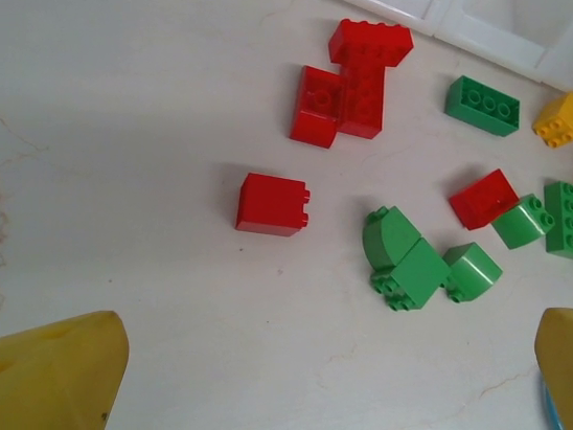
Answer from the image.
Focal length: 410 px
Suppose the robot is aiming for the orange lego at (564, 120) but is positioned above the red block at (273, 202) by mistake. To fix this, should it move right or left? right
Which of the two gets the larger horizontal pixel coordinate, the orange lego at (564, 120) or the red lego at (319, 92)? the orange lego
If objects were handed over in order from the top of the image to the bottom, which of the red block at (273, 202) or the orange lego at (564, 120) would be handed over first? the orange lego
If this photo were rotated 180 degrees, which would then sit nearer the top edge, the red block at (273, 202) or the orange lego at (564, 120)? the red block
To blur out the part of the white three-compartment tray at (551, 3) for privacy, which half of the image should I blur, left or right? right
